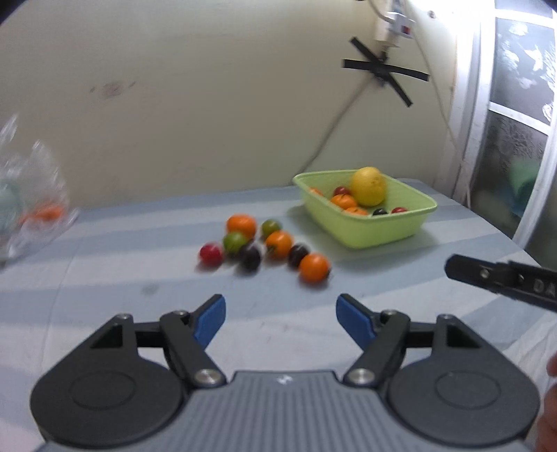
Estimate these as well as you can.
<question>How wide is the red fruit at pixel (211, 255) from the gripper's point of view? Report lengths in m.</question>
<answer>Roughly 0.028m</answer>
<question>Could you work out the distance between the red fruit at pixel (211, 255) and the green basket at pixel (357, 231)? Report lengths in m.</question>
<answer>Roughly 0.164m</answer>
